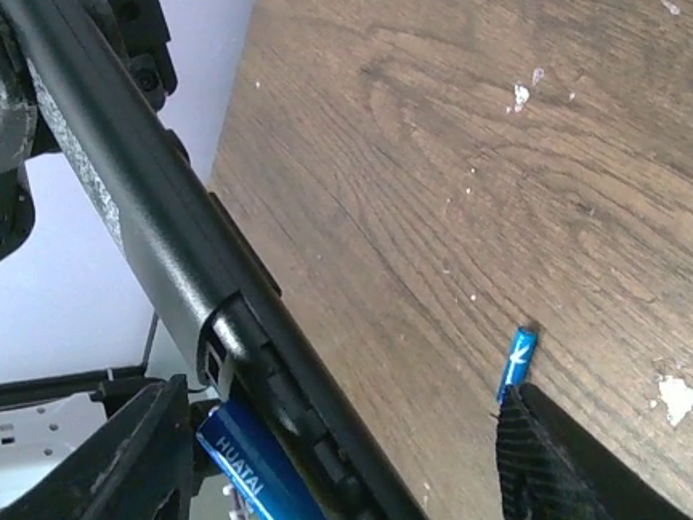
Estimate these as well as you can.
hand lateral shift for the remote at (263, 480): 0.015 meters left
